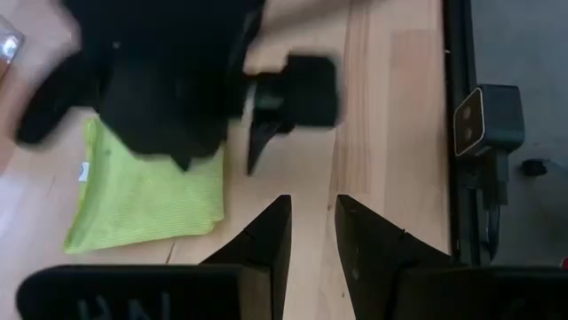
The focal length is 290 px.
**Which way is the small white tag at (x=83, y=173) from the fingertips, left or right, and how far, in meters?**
left by 0.233

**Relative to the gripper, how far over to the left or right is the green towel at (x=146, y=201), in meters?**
left by 0.150

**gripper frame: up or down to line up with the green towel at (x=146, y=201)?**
down

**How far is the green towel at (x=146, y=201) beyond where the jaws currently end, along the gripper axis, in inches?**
6.2

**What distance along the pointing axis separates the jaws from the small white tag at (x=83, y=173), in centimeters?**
19.2

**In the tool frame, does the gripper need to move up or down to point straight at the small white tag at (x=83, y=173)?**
down

